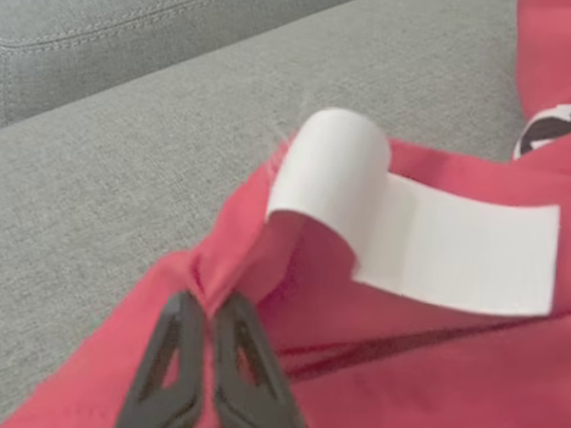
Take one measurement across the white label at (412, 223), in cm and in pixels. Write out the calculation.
Physical span ≈ 5.5 cm
Edge pixels: (283, 163), (554, 289)
Span in the image = sqrt((554 - 283)^2 + (289 - 163)^2) = 299 px
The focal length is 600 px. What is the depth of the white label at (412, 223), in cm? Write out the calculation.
Distance = focal length * physical span / span in the image = 600 * 5.5 / 299 = 11.0 cm
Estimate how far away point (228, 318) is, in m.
0.098
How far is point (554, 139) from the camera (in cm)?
13.9
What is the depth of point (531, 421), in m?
0.110
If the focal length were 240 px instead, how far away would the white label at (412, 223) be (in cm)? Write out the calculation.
Distance = focal length * physical span / span in the image = 240 * 5.5 / 299 = 4.4 cm
